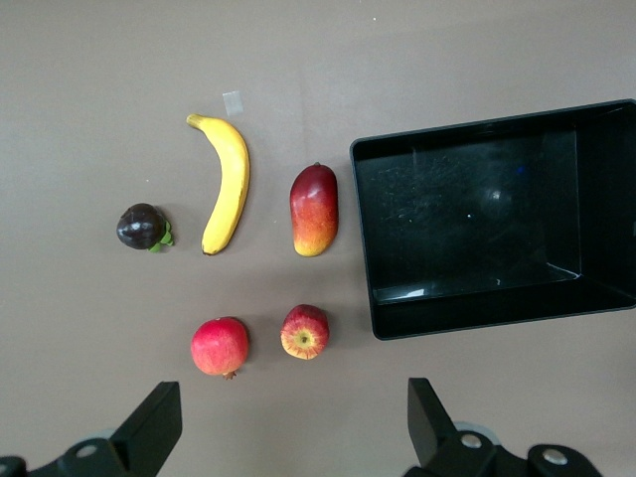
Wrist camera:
> Determine whether the surface at (464, 263) is located at a distance greater than 94 centimetres from the camera. (yes/no)
No.
> How far from the camera would you say the surface at (68, 403) is in centimetres?
60.8 centimetres.
> Which is closer to where the photo was taken from, the surface at (181, 293) or the surface at (129, 441)?
The surface at (129, 441).
> Find the depth of the surface at (286, 244). Measure in centimetres.
55.3 centimetres.
> What is the depth value of the surface at (54, 428) in centimetres?
61.6 centimetres.
> Check: the surface at (188, 408) nearer than 37 centimetres to camera? (yes/no)
No.
> What is the direct line distance between the surface at (68, 403) and the surface at (129, 441) in centimetres?
63.5 centimetres.
> How far does the surface at (181, 293) sit from the surface at (188, 408) in centimetres?
18.9 centimetres.
